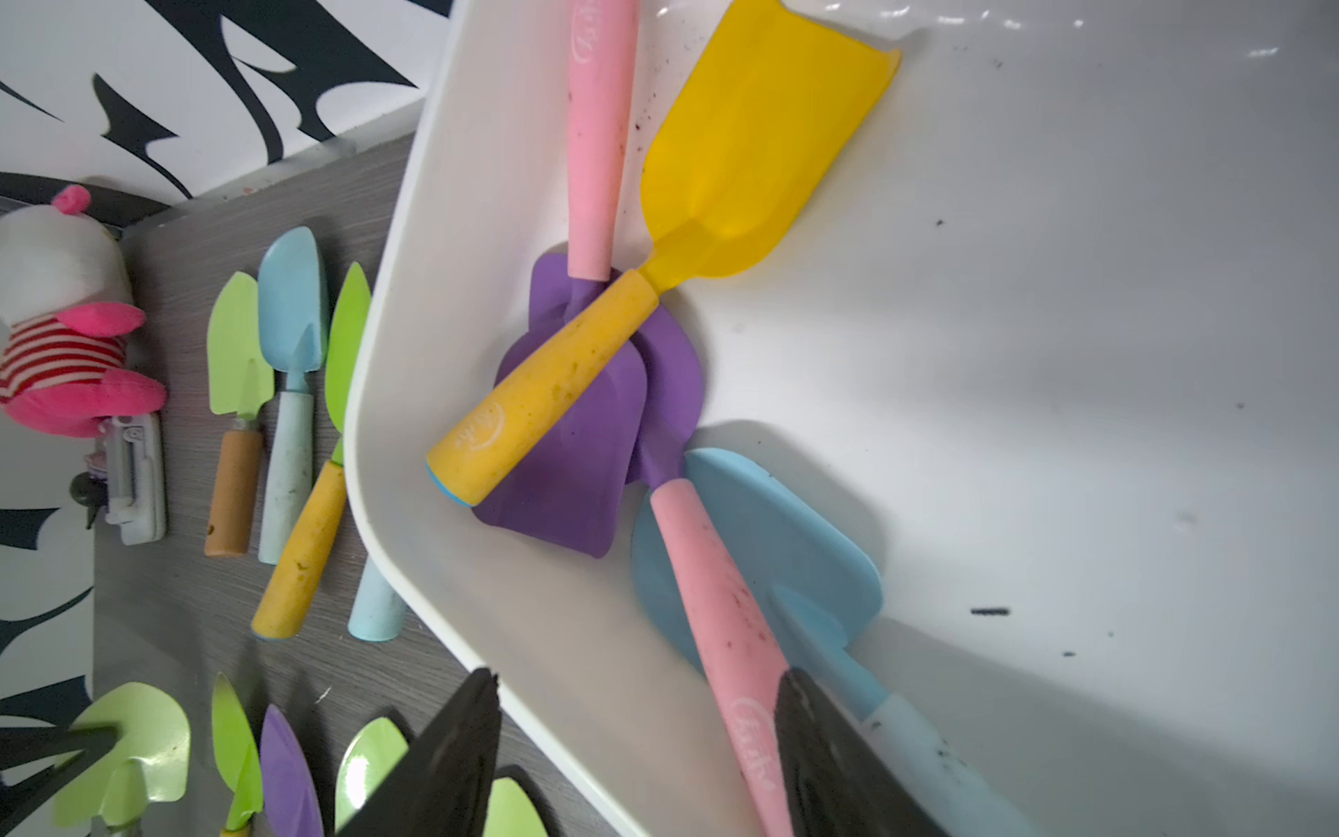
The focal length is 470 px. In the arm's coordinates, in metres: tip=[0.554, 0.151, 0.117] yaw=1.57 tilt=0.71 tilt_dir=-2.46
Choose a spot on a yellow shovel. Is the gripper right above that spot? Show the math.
Yellow shovel: pixel (783, 88)
Where the gripper would land: (730, 614)
Gap right in the picture ≈ 0.016 m
Gap up in the picture ≈ 0.154 m
Picture right, in the arm's axes = (cos(yaw), sin(yaw)) = (cos(1.57), sin(1.57)) = (0.001, 1.000)
Picture up, in the arm's axes = (-sin(yaw), cos(yaw)) = (-1.000, 0.001)
Move = gap right × picture right + gap up × picture up = 0.016 × (0.001, 1.000) + 0.154 × (-1.000, 0.001) = (-0.154, 0.016) m
Target = tip + move = (0.554, 0.151) + (-0.154, 0.016) = (0.400, 0.167) m
Distance to move = √((-0.154)² + 0.016²) = 0.155 m
Lined up (within 0.02 m)? 0.155 ≥ 0.02, so no
